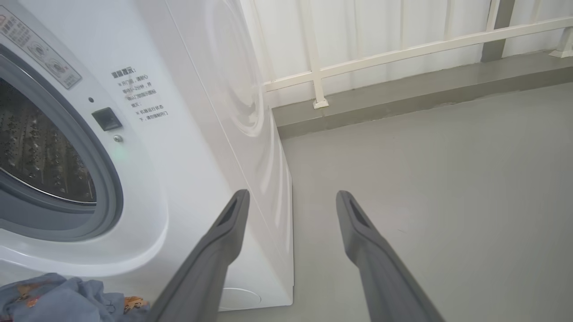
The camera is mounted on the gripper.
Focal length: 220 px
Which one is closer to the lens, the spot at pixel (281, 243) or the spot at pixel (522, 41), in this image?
spot at pixel (281, 243)
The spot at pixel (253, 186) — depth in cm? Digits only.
33.7
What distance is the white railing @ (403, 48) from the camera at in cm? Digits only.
97.1
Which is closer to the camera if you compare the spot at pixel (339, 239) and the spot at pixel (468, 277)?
spot at pixel (468, 277)
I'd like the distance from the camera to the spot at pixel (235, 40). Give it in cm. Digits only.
40.1
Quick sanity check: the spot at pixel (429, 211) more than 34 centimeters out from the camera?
Yes.
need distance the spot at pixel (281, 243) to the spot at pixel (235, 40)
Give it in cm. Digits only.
39.8
